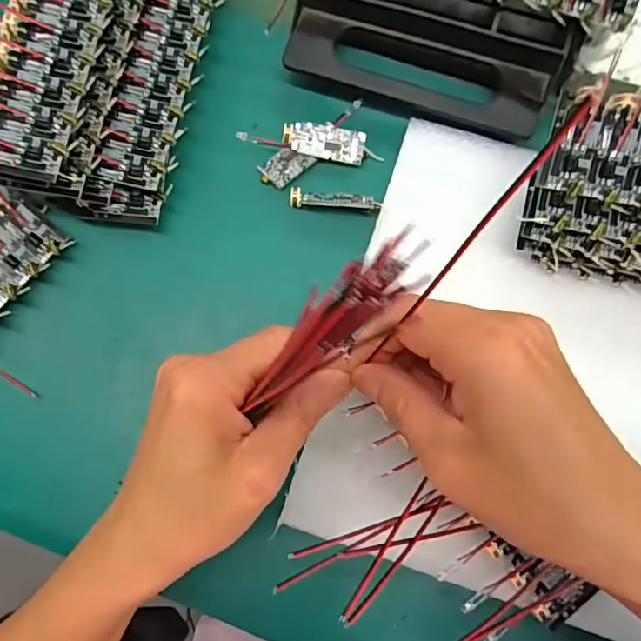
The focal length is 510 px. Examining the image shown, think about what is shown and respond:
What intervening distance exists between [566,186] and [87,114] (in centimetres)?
22.3

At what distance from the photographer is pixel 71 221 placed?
0.271m

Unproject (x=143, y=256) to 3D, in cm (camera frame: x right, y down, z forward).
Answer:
(-9.5, -3.3, 27.1)

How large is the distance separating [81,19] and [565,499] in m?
0.290

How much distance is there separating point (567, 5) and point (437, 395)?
0.710 ft

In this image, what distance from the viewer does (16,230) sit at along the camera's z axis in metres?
0.263

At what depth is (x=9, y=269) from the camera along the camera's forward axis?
10.14 inches

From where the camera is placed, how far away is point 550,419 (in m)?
0.144

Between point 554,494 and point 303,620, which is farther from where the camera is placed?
point 303,620

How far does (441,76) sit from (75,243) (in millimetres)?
213

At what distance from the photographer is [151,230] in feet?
0.900

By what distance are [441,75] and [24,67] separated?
0.683 ft

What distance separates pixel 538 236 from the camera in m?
0.246

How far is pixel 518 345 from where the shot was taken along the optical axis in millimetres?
147

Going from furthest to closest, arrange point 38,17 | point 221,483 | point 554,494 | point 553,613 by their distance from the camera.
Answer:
1. point 38,17
2. point 553,613
3. point 221,483
4. point 554,494

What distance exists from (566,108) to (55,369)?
0.272m

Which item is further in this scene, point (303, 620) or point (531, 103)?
point (531, 103)

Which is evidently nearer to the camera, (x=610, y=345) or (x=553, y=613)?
(x=553, y=613)

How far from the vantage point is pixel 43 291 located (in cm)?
26.3

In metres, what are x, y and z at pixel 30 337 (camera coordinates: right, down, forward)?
(-0.152, 0.009, 0.259)

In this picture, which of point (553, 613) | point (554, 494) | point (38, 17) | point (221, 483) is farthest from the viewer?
point (38, 17)

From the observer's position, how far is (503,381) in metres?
0.145

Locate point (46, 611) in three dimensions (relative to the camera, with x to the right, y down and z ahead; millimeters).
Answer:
(-108, 115, 188)
